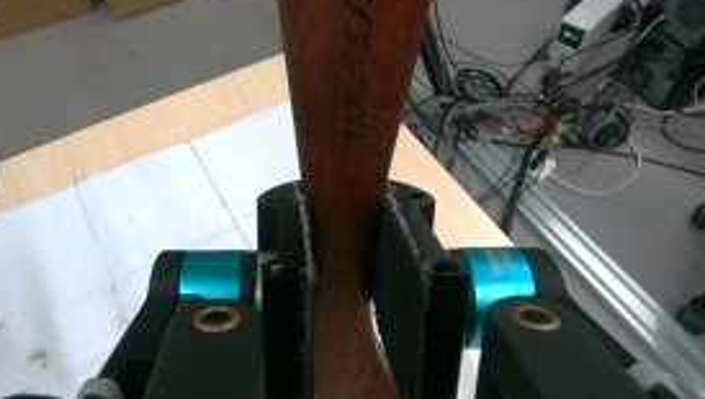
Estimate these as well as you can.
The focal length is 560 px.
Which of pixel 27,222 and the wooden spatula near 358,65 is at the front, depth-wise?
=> The wooden spatula near 358,65.
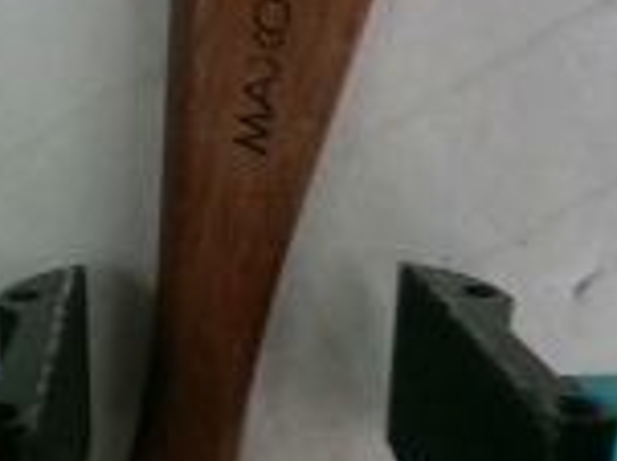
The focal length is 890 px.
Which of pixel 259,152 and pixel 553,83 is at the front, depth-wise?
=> Pixel 259,152.
